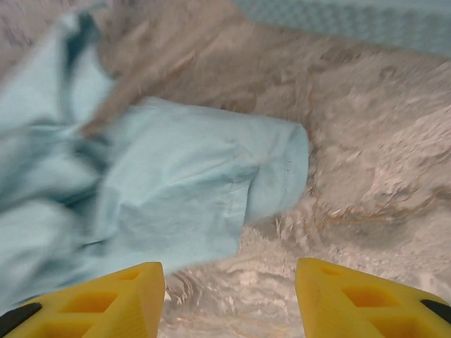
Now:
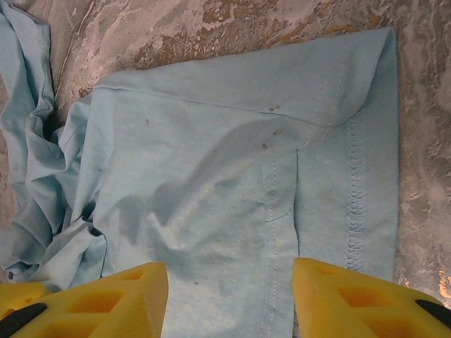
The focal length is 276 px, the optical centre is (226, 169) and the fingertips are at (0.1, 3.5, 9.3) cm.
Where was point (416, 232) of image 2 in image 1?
[315, 202]
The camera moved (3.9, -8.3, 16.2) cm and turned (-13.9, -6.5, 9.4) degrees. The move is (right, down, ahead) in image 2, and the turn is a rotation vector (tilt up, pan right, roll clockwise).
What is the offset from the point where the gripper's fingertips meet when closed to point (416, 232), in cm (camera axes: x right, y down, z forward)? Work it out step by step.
Match in image 1: (315, 202)
Lens distortion: small
Without the rotation = (315, 202) rotated by (13.9, 6.5, -9.4) degrees = (351, 116)
Shift in y = 116 - 232 = -116 px
Pixels from centre = 116 - 169 = -53 px
Depth = (focal length · move down - pixels from centre · move ahead) / shift = (276 · (-8.3) - (-53) · 16.2) / (-116) = (-2290.8 - (-858.6)) / (-116) = -1432.2 / (-116) = 12.3 cm
Right of the camera = (x - centre x) · depth / focal length = (416 - 226) · 12.3 / 276 = 8.5 cm
Down from the camera = (y - centre y) · depth / focal length = (232 - 169) · 12.3 / 276 = 2.8 cm
From the fingertips = (right, down, depth) - fingertips = (8.5, 2.8, 12.3) - (0.1, 3.5, 9.3) = (8.4, -0.7, 3.0) cm
If I closed now, would that point be between the fingertips? no
